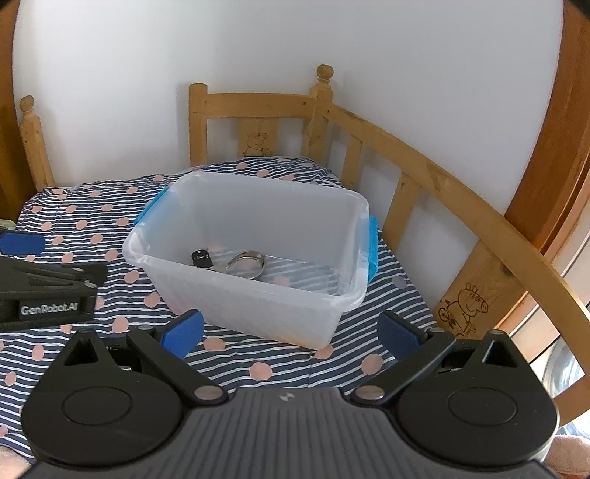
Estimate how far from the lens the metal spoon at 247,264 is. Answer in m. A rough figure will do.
0.43 m

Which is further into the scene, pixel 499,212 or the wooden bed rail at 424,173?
the wooden bed rail at 424,173

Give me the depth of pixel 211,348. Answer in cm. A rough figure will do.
31 cm

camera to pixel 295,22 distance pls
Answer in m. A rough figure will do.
0.48 m

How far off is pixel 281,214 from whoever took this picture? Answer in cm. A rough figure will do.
39 cm

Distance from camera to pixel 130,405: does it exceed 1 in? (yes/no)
yes

